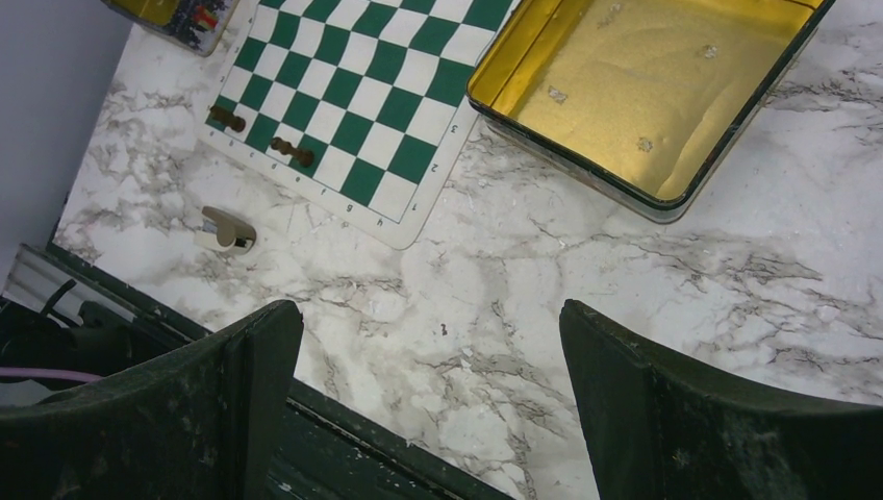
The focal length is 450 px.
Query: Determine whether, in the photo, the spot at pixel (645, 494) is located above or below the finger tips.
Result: below
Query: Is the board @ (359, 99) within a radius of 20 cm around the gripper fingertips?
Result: no
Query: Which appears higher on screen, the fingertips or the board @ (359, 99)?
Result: the board @ (359, 99)
